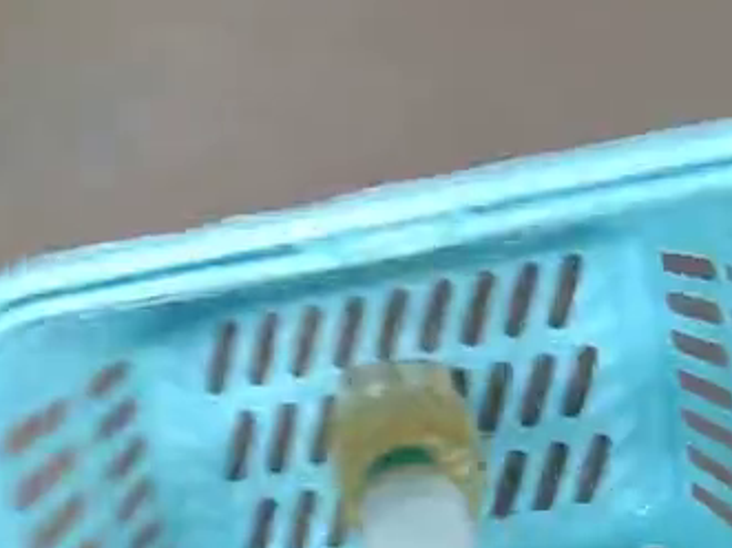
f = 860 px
Query: Who's farther from the camera here, point (710, 542) or the juice bottle at (405, 480)? Reply in plain English.
Result: That's point (710, 542).
Query: Tell me the distance from the viewpoint to point (708, 336). I need it in cm. Reply in plain English.
Result: 37.5 cm or so.
Query: What depth would a depth sensor at the camera report for point (427, 542) in cm? Reply in plain English.
Result: Maybe 27.7 cm.
Query: please estimate depth for point (436, 513)
I need it in cm. Reply in plain English.
Result: Roughly 27.7 cm.
Query: Give me the range from the camera to point (618, 438). I need it in cm. Reply in plain English.
Result: It's about 43.9 cm away.
Query: Tell me if point (660, 56) is farther away than point (38, 334).
Result: yes
